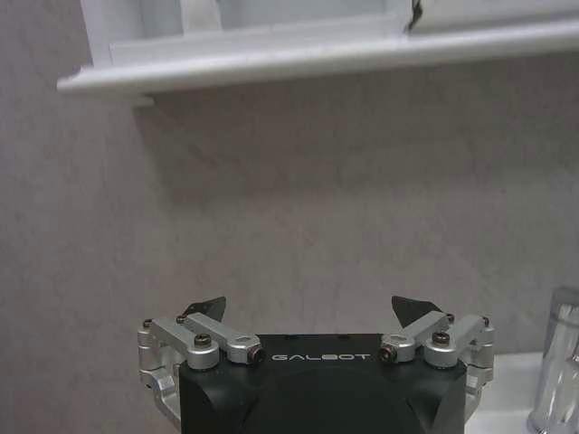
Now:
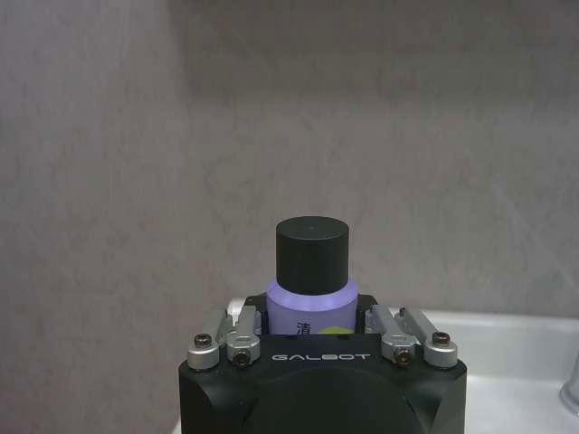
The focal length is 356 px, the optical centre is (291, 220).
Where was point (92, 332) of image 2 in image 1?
[111, 414]
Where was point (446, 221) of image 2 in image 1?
[413, 286]
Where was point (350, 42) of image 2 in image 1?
[308, 145]
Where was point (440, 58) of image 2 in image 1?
[389, 150]
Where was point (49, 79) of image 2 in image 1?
[38, 203]
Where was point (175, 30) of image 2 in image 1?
[148, 150]
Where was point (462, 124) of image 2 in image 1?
[416, 203]
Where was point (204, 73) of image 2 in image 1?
[180, 185]
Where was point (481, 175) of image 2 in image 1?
[438, 244]
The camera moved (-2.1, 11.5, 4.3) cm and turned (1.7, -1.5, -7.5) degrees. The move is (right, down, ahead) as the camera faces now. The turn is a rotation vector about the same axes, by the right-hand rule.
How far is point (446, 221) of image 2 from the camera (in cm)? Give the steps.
Match in image 1: (413, 286)
Lens distortion: small
With the camera's turn undone = (413, 286) rotated by (-1.7, 1.5, 7.5) degrees = (414, 314)
Disparity in y = 314 - 221 = 93 px
Pixels from centre = 314 - 220 = 94 px
Depth = (focal length * move down - pixels from centre * move ahead) / disparity = (356 * 11.5 - 94 * 4.3) / 93 = (4094 - 404.2) / 93 = 3689.8 / 93 = 39.7 cm
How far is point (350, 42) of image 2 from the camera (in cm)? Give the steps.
Match in image 1: (308, 145)
Lens distortion: small
With the camera's turn undone = (308, 145) rotated by (-1.7, 1.5, 7.5) degrees = (326, 159)
Disparity in y = 159 - 42 = 117 px
Pixels from centre = 159 - 220 = -61 px
Depth = (focal length * move down - pixels from centre * move ahead) / disparity = (356 * 11.5 - (-61) * 4.3) / 117 = (4094 - (-262.3)) / 117 = 4356.3 / 117 = 37.2 cm
